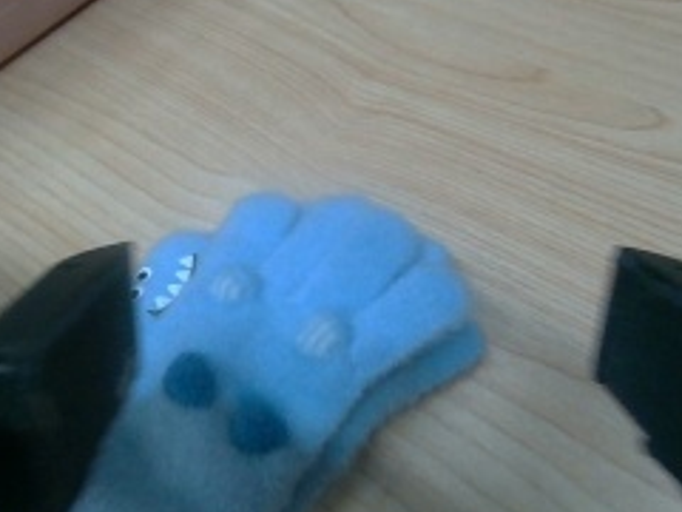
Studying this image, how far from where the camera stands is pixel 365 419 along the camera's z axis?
0.486 ft

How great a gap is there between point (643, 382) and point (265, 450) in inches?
3.22

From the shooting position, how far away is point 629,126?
0.20 meters

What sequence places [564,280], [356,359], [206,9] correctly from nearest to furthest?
[356,359] < [564,280] < [206,9]

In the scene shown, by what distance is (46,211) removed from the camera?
20.8 cm

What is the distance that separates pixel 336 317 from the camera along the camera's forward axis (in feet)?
0.50

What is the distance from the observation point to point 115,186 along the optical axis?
211mm

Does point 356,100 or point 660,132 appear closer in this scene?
point 660,132

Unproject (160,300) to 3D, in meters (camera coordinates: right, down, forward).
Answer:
(-0.047, 0.011, 0.158)

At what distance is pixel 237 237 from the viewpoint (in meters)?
0.16

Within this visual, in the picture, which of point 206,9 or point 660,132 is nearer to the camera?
point 660,132

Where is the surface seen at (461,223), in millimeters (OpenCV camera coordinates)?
(36, -10, 190)

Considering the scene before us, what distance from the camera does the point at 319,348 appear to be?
0.484ft

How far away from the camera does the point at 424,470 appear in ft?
0.50

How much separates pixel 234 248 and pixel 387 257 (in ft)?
0.13

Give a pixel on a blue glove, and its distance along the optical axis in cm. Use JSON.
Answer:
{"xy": [285, 382], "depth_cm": 14.4}

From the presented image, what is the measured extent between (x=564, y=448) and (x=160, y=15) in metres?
0.23

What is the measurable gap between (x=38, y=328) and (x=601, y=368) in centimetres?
7.9
